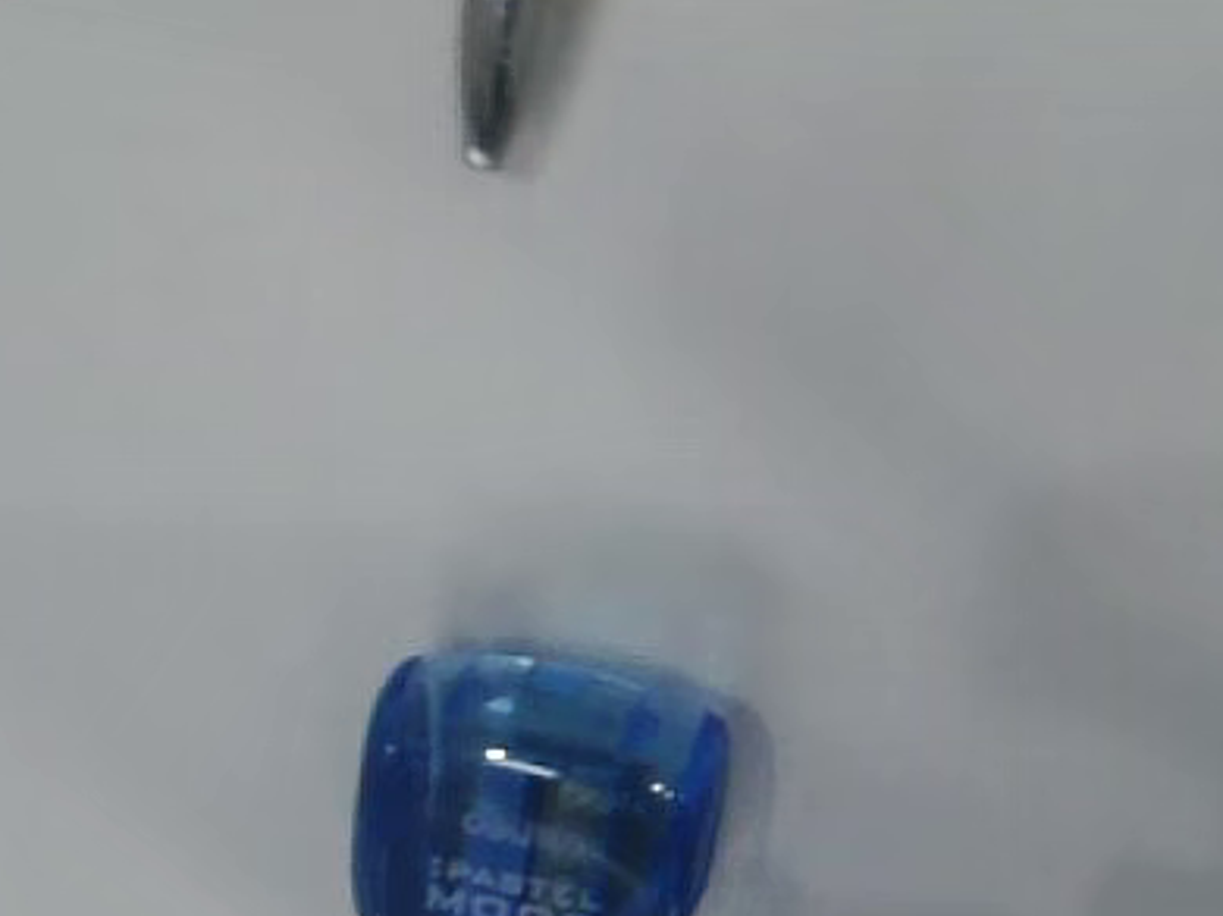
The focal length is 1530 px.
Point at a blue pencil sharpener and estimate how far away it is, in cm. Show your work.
Location: (540, 854)
Edge pixels: (352, 832), (710, 872)
Size in the image = sqrt((710 - 352)^2 + (872 - 832)^2) = 360 px
Actual size: about 3.6 cm
Distance = focal length * actual size / size in the image = 1530 * 3.6 / 360 = 15.3 cm
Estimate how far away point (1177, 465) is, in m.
0.151
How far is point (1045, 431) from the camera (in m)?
0.152
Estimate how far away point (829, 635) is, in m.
0.162
